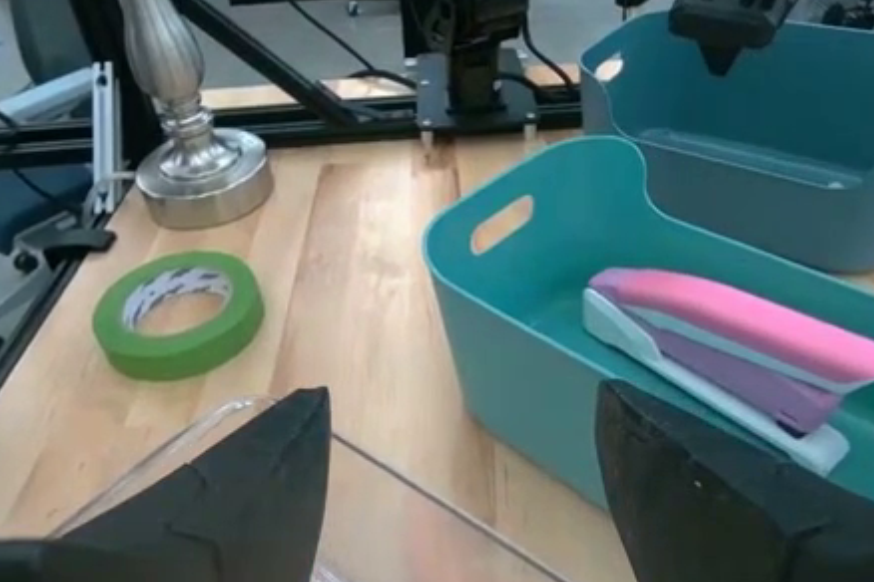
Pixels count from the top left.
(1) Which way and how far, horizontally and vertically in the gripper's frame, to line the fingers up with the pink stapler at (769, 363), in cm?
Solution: right: 18.0 cm and down: 9.6 cm
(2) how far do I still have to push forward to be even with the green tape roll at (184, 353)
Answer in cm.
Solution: 30.0 cm
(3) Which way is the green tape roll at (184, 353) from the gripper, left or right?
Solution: left
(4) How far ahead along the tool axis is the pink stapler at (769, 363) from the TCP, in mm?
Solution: 209 mm
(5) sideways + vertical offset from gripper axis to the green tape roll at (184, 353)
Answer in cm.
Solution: left: 16.2 cm and down: 13.4 cm
